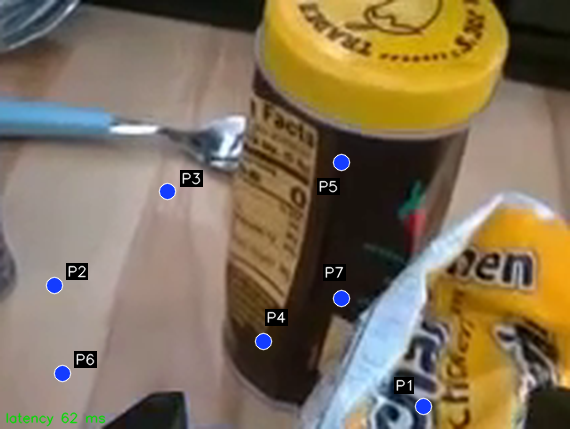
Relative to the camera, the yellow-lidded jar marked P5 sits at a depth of seven inches.
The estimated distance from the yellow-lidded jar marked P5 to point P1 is two inches.
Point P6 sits nine inches from the camera.
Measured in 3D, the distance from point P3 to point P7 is four inches.
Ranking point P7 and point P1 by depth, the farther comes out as point P7.
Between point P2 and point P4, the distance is three inches.
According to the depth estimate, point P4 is nine inches from the camera.
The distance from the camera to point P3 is eleven inches.
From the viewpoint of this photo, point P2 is ten inches away.
